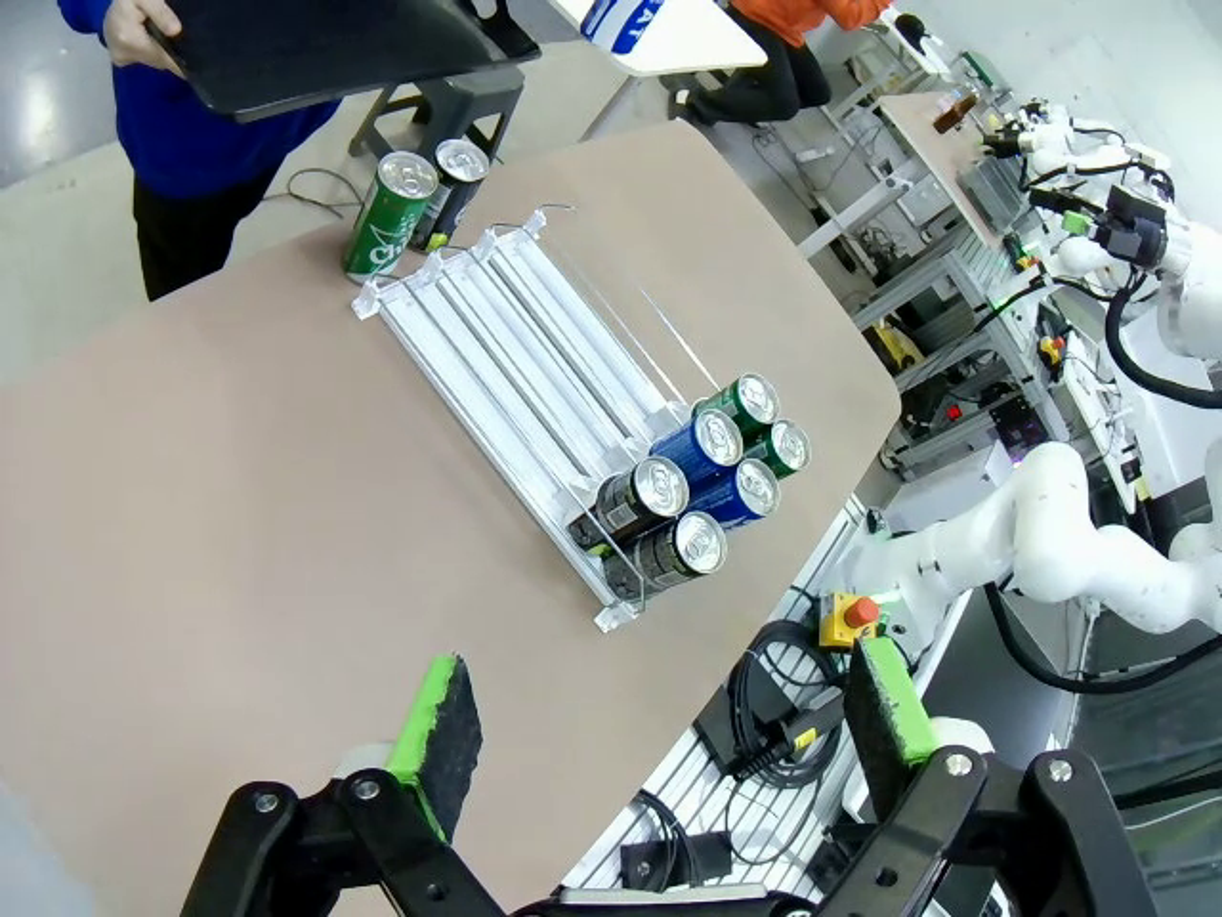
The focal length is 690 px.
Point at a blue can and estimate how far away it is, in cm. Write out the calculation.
Position in the image: (707, 447)
Opposite edges: (681, 465), (736, 428)
Size in the image = sqrt((736 - 681)^2 + (465 - 428)^2) = 66 px
Real size ≈ 5.8 cm
Distance = focal length * real size / size in the image = 690 * 5.8 / 66 = 60.6 cm
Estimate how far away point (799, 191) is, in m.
3.103
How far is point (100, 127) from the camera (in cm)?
133.6
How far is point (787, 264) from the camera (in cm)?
102.2
